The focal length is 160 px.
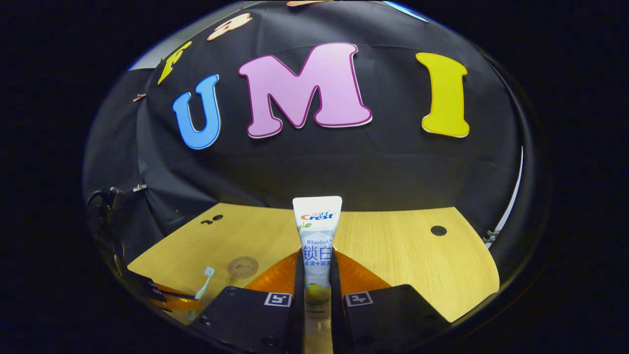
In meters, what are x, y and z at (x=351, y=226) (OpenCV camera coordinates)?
(0.112, 0.155, 0.452)

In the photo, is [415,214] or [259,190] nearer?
[415,214]

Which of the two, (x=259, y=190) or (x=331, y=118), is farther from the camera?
(x=259, y=190)

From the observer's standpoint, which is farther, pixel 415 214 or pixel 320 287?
pixel 415 214

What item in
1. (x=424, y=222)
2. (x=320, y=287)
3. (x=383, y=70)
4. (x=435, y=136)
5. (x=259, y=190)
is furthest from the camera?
(x=259, y=190)

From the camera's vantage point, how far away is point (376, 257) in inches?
12.27

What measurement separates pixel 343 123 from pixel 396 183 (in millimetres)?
262

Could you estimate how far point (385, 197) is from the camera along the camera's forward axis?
0.48 m

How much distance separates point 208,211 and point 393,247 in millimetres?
824

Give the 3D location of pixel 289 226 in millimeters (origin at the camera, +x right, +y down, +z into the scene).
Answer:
(-82, 170, 497)

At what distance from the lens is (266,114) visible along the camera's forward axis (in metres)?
0.40

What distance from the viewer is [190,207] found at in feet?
2.17

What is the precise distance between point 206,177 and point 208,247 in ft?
1.19

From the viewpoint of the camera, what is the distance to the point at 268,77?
1.111ft

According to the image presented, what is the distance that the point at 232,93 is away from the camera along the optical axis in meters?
0.38

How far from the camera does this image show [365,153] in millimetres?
418

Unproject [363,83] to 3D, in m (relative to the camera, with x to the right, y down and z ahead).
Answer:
(0.125, -0.282, 0.315)

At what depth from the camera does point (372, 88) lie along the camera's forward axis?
1.045ft

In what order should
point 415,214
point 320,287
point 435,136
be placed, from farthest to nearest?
point 415,214 > point 435,136 > point 320,287

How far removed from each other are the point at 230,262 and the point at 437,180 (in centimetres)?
68.4

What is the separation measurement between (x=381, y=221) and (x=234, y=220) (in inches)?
21.83

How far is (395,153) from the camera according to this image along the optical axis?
397 millimetres

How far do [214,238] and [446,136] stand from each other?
84.3cm
